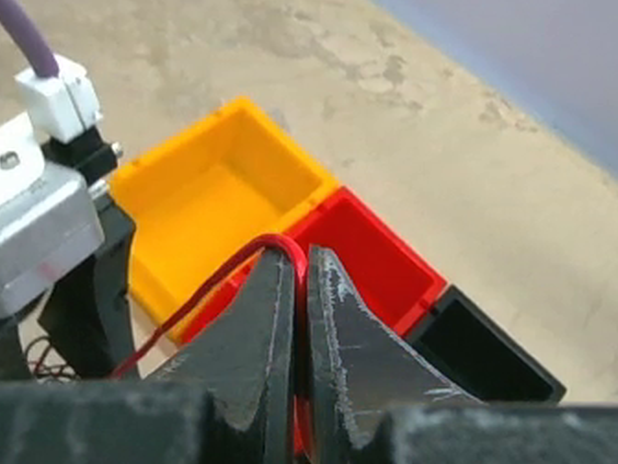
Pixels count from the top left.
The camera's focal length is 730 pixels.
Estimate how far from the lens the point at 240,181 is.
0.676 m
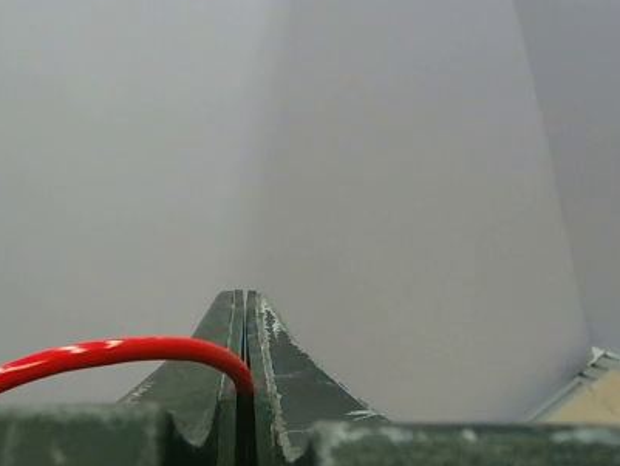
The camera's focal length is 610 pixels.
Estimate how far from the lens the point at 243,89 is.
0.702 m
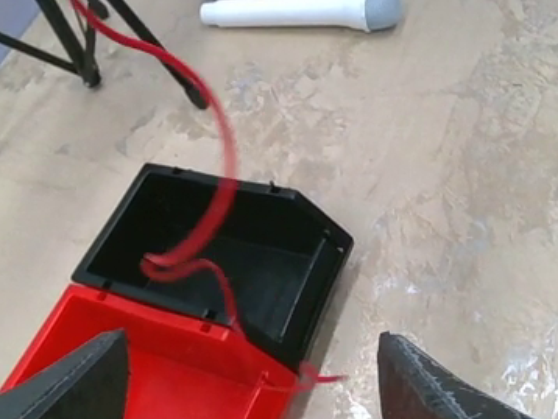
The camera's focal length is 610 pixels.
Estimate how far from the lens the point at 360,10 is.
0.650 m
